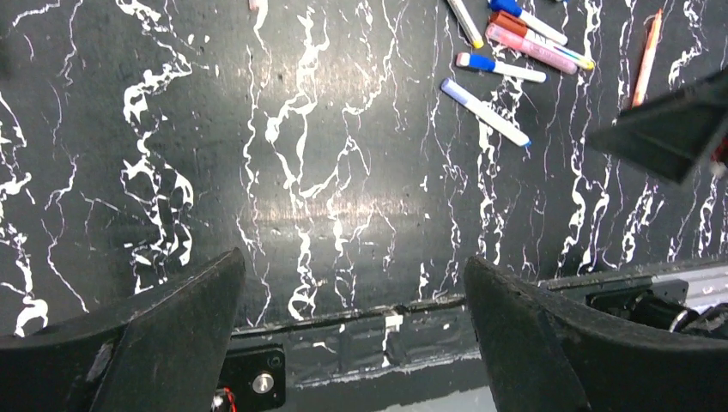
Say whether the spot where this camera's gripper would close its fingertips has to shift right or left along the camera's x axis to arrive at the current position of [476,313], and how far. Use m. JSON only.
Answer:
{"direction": "right", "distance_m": 0.044}

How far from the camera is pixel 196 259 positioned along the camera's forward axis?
0.324 meters

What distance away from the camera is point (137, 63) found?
0.278 metres

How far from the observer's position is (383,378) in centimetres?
41.6

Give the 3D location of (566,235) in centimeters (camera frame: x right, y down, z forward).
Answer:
(26.1, 3.3, 46.1)

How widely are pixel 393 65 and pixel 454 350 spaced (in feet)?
1.083

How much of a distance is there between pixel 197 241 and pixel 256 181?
0.073 metres

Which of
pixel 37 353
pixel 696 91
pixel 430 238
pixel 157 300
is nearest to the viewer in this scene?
pixel 37 353

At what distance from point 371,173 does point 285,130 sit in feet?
0.297

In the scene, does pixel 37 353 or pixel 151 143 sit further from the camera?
pixel 151 143

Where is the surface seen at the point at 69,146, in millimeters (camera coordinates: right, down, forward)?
(-217, -48, 275)

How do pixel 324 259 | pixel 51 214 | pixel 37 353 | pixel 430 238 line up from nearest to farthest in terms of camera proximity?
pixel 37 353
pixel 51 214
pixel 324 259
pixel 430 238

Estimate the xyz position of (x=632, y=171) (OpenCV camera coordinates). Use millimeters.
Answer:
(356, -50, 475)

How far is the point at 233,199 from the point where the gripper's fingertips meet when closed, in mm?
205

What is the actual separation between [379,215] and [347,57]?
15.0 centimetres

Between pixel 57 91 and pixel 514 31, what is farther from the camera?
pixel 514 31

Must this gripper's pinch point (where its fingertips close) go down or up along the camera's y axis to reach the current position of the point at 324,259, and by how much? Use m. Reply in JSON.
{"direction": "down", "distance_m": 0.030}

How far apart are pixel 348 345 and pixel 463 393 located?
180 millimetres

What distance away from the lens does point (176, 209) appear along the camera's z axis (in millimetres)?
309

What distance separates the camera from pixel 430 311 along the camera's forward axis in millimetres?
421

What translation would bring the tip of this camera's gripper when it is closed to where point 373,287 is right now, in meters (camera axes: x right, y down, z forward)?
(0.019, 0.063, 0.238)

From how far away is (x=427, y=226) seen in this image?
392 mm

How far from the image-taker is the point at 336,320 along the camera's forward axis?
1.257 feet

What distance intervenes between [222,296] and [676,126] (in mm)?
323

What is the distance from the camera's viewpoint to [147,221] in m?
0.304

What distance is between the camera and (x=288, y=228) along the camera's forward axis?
1.129 ft
